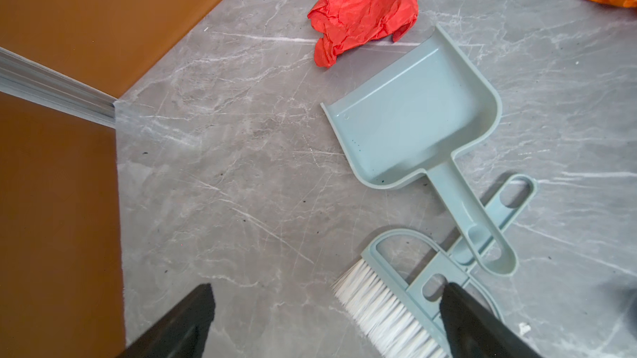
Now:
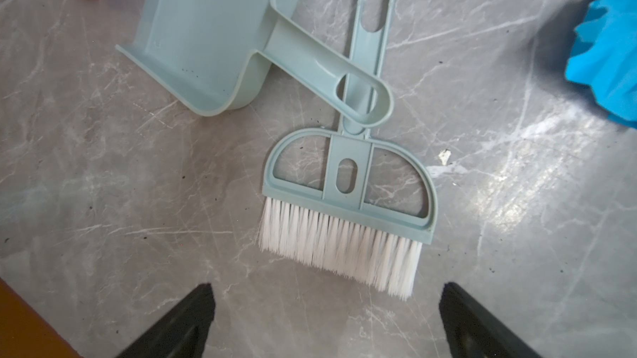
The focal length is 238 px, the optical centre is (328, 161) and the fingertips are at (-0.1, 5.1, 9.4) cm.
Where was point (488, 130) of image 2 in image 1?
[571, 333]
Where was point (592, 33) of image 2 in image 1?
out of view
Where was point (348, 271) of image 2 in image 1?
out of view
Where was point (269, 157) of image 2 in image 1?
[381, 234]
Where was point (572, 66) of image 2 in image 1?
out of view
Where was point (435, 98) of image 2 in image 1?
[534, 279]
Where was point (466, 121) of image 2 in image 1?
[554, 314]
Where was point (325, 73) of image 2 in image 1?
[466, 214]
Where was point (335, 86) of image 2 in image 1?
[470, 227]
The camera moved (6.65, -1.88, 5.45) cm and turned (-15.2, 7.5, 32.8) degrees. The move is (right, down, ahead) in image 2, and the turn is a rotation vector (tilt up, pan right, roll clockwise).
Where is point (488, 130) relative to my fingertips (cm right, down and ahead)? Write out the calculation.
In image 1: (571, 333)
Lens distortion: small
Without the rotation = (571, 333) rotated by (15.2, -7.5, -32.8) degrees = (530, 124)
Shift in x = 530 − 488 = 42 px
Pixels from centre = 530 − 328 = 202 px
Depth = (focal length × move right − pixels from centre × move ahead) / shift = (238 × 6.65 − 202 × 5.45) / 42 = (1582.7 − 1100.9) / 42 = 481.8 / 42 = 11.5 cm
Right of the camera = (x − centre x) × depth / focal length = (488 − 328) × 11.5 / 238 = 7.7 cm
Down from the camera = (y − centre y) × depth / focal length = (130 − 161) × 11.5 / 238 = -1.5 cm
Offset = (right, down, depth) − fingertips = (7.7, -1.5, 11.5) − (-0.1, 5.1, 9.4) = (7.8, -6.6, 2.1) cm
Between the fingers? no
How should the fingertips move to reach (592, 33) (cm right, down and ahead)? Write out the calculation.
In image 1: out of view, so can't triangulate
Depth by eye ≈ 8.7 cm
Right of the camera ≈ 9.7 cm
Down from the camera ≈ -4.4 cm
Offset = (right, down, depth) − fingertips = (9.7, -4.4, 8.7) − (-0.1, 5.1, 9.4) = (9.8, -9.5, -0.7) cm
Between the fingers? no
